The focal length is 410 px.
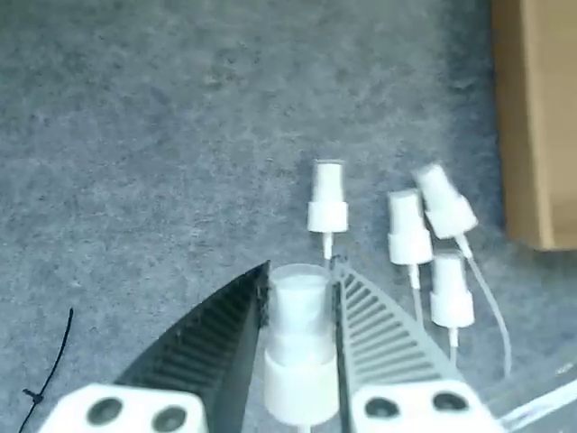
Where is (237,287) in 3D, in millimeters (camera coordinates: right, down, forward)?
(-15, 22, 121)

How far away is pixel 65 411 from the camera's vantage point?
0.073 metres

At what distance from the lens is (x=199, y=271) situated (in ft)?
0.840

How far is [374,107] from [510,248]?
0.367 ft

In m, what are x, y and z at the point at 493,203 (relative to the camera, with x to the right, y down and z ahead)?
(0.117, -0.006, 0.232)

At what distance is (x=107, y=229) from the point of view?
0.258m

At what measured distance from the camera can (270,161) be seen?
0.794 ft

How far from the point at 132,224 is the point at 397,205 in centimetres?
16.1

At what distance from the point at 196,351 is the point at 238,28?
0.645 ft

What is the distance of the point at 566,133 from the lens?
221 millimetres

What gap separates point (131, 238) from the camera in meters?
0.257

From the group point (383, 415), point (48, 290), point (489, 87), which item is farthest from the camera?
point (48, 290)

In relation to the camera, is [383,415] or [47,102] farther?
[47,102]

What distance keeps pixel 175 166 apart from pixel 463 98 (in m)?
0.171

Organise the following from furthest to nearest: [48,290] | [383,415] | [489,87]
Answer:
[48,290] > [489,87] > [383,415]

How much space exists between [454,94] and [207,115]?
14.1 cm

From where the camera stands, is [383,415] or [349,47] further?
[349,47]

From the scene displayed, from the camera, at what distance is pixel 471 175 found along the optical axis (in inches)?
9.09

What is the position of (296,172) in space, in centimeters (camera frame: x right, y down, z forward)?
(0.6, -2.5, 24.2)

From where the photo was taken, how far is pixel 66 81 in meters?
0.247

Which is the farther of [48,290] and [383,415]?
[48,290]

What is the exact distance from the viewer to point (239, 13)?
233 mm

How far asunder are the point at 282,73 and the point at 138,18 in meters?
0.090
